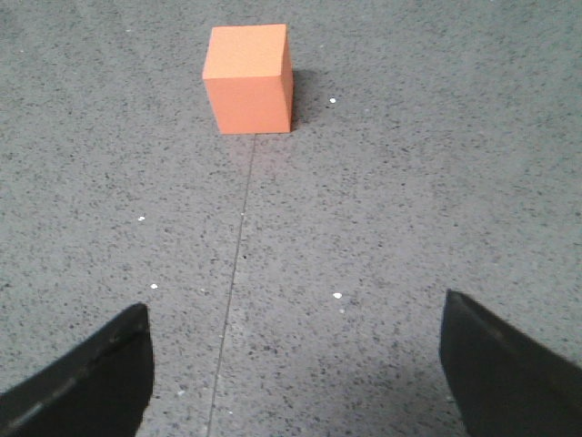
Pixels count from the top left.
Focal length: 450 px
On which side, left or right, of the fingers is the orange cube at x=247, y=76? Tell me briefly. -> The orange cube at x=247, y=76? left.
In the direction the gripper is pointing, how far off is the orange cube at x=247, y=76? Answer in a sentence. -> The orange cube at x=247, y=76 is 24.5 centimeters ahead.
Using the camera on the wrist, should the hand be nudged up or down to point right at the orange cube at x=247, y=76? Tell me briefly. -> Up, toward the orange cube at x=247, y=76.
